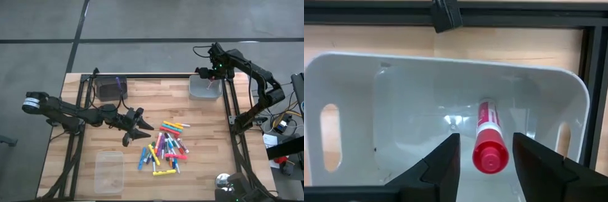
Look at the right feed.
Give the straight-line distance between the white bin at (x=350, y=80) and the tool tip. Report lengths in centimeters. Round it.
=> approx 14 centimeters
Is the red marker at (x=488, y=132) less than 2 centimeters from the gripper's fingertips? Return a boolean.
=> True
